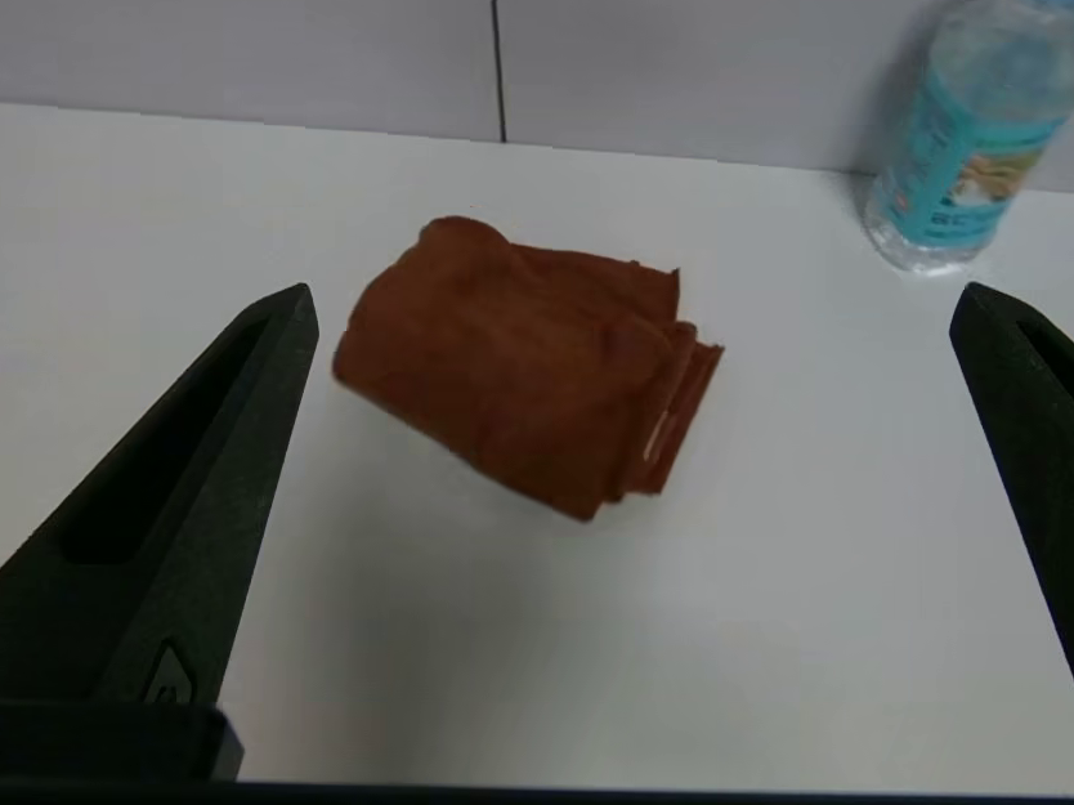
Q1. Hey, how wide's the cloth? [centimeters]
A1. 16.3 cm

